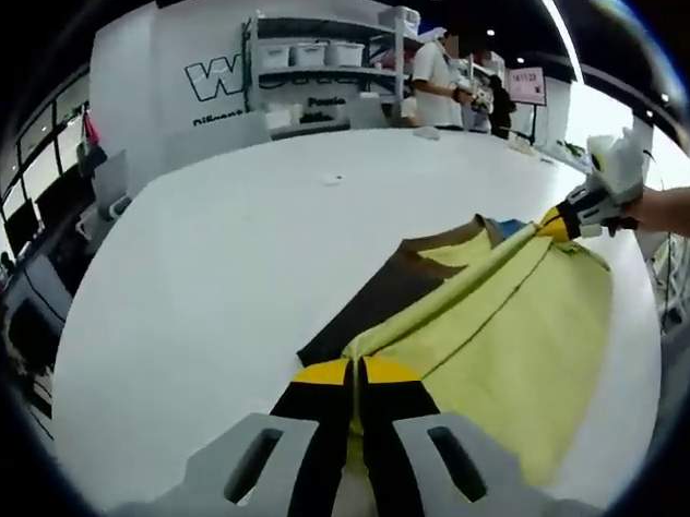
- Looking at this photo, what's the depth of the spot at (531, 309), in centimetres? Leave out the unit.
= 12.0
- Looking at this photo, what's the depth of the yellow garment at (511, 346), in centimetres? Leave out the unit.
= 10.7
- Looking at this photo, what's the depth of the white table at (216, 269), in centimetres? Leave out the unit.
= 21.7
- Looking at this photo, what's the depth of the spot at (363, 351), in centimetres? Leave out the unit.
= 11.9
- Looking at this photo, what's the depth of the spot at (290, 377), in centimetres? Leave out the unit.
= 12.7
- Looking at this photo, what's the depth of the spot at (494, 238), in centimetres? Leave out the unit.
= 16.7
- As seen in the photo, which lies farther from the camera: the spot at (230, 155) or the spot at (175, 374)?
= spot at (230, 155)
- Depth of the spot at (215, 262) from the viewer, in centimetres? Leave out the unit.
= 22.7
